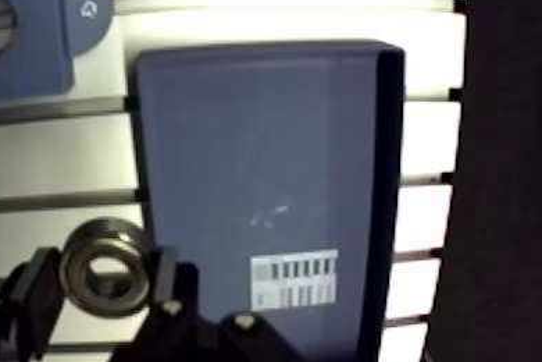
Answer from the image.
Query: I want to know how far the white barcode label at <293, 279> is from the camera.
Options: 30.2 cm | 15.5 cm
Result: 30.2 cm
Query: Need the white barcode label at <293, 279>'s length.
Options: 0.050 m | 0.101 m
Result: 0.050 m
